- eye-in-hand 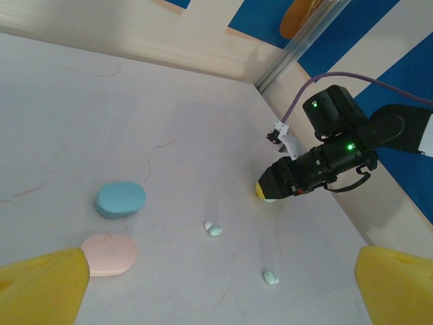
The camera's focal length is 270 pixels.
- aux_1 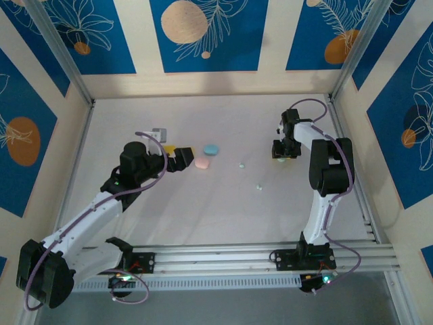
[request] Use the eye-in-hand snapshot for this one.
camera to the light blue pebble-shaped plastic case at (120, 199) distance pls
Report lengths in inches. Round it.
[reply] 13 in
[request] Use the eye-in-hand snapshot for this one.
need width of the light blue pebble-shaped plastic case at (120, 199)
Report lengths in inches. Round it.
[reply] 2 in
